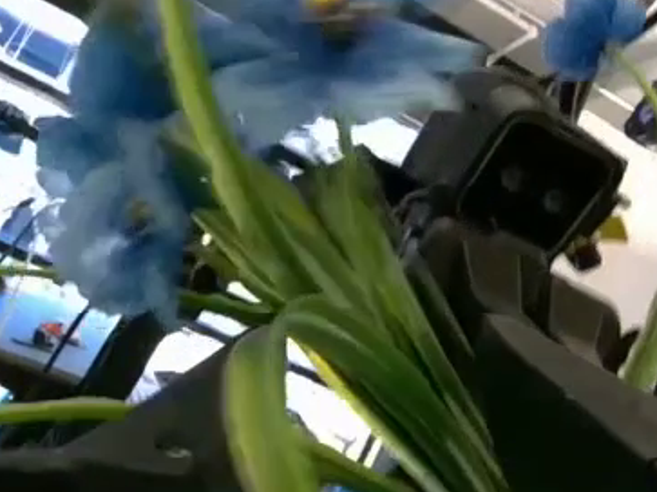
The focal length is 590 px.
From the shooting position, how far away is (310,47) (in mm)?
129

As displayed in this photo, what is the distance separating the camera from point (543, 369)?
79 mm

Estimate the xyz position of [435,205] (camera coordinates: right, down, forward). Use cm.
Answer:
(3.7, -1.4, 20.3)

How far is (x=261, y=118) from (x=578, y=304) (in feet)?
0.401

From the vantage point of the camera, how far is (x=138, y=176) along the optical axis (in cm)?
13.1

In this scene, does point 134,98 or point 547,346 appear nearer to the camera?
point 547,346

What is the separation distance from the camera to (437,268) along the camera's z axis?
0.174 m

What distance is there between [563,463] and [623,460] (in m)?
0.013

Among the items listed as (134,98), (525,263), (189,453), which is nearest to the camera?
(189,453)

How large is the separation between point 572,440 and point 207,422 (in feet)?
0.144

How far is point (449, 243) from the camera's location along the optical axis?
17.9 centimetres

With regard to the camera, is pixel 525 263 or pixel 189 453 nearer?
pixel 189 453

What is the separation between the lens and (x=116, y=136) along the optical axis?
5.16 inches

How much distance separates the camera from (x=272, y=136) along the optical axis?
12.3cm

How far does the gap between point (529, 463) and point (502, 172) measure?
126 millimetres

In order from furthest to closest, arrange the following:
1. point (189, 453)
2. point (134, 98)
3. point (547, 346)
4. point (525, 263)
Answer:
point (525, 263), point (134, 98), point (547, 346), point (189, 453)

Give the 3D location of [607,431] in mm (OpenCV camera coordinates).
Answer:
(31, 20, 64)

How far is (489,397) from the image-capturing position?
3.86 inches

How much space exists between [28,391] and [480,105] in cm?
88.4

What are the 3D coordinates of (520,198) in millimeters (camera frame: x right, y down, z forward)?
(65, -16, 197)

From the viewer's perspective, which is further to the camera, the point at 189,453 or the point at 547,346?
the point at 547,346

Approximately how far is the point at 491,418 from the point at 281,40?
0.290 feet

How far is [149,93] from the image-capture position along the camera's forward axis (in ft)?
0.428
